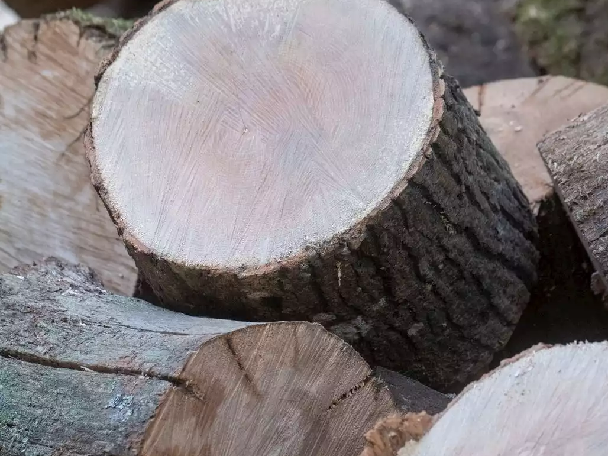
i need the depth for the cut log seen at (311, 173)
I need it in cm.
115.2
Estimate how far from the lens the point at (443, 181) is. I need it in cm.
116.0
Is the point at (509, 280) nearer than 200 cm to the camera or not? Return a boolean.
true
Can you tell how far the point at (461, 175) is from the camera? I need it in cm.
117.9
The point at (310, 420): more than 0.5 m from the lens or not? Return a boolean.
true
